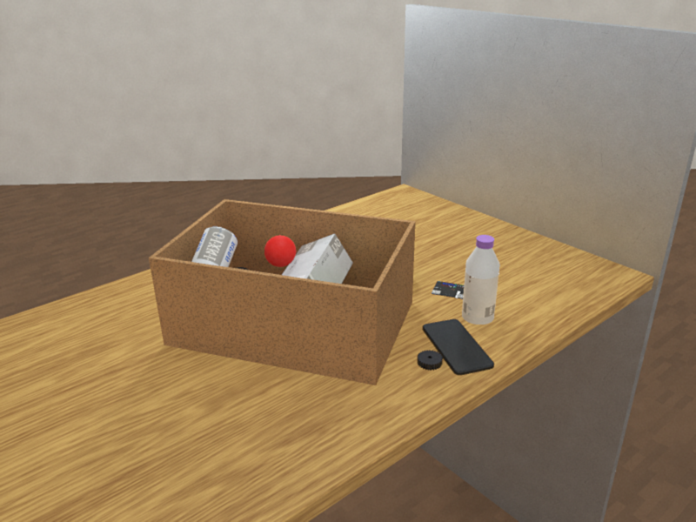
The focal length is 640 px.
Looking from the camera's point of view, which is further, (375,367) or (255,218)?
(255,218)

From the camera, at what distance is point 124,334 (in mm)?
1132

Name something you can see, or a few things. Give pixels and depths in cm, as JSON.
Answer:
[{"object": "ball", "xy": [280, 250], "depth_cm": 111.5}, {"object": "card", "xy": [448, 290], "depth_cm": 125.5}, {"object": "bottle", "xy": [480, 283], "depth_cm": 110.7}, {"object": "phone", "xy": [458, 347], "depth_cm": 107.0}]

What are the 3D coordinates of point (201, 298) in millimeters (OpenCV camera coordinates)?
(-237, 61, 1027)

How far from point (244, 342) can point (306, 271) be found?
0.156m

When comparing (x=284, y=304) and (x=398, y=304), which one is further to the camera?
(x=398, y=304)

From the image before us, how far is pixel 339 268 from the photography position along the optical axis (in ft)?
3.728

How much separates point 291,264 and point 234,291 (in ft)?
0.535

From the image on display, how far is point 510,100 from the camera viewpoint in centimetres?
142.7

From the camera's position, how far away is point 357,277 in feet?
4.001

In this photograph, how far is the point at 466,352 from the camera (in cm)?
105.7

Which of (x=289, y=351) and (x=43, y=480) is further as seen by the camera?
(x=289, y=351)

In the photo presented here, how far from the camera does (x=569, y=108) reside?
132.2 cm

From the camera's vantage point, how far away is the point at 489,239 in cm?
109.5

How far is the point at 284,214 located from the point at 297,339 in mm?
297

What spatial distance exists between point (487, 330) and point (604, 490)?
731 mm

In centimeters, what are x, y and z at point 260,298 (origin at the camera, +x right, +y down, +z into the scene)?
(-13.6, 5.9, 99.0)

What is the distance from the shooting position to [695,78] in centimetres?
111.8
